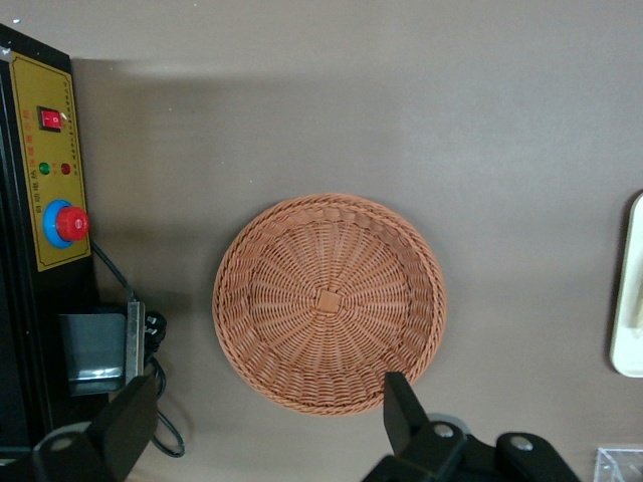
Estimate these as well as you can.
Q1. If I'm looking through this camera, how far away is the point at [355, 50]? Round it. Spell it out.
A1. forty-eight centimetres

Q2. What's the range from the camera to the basket near [330, 301]? Round it. Spell it out. If something is missing from the image, reply "absent".
A2. fifty-two centimetres

Q3. What distance separates the point at [373, 291] from the point at [263, 249]? Round it. Spell it out.
A3. sixteen centimetres

Q4. Which is nearest the camera out of the control box and the point at [201, 213]? If something is missing from the image, reply "absent".
A4. the control box

